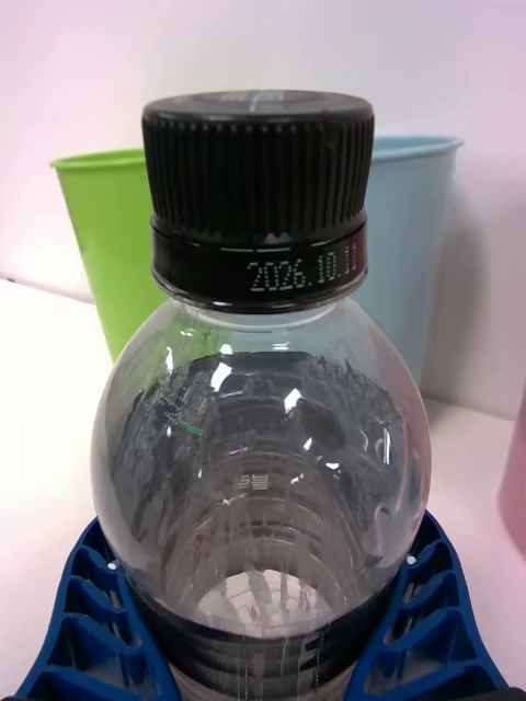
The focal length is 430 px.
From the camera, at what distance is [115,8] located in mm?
415

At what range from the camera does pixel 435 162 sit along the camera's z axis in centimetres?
22.3

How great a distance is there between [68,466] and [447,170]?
34.8 cm

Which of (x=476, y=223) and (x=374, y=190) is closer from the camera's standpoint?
(x=374, y=190)

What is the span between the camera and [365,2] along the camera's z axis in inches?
11.69

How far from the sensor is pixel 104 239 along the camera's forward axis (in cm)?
32.4

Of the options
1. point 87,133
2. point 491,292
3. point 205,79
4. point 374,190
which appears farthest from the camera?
point 87,133

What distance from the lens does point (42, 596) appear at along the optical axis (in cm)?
25.5

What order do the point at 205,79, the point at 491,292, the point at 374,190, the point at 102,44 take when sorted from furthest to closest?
the point at 102,44
the point at 205,79
the point at 491,292
the point at 374,190

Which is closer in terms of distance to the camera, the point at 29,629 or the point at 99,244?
the point at 29,629

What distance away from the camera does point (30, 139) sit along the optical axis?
0.585 meters

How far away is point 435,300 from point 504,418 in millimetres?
119

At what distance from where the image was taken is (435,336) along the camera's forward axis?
1.222 feet

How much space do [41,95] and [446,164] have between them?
527 millimetres

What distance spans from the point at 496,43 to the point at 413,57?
0.168ft

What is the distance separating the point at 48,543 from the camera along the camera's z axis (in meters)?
0.288

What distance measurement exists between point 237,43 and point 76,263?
41.0cm

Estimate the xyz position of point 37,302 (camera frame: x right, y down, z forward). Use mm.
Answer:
(-366, -85, 710)

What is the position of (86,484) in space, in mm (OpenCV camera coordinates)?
(-135, 103, 336)

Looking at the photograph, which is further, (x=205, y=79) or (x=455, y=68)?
(x=205, y=79)

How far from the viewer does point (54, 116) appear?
536 mm

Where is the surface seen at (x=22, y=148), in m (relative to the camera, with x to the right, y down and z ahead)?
(-0.335, -0.292, 0.604)

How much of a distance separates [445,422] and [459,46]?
0.277 m
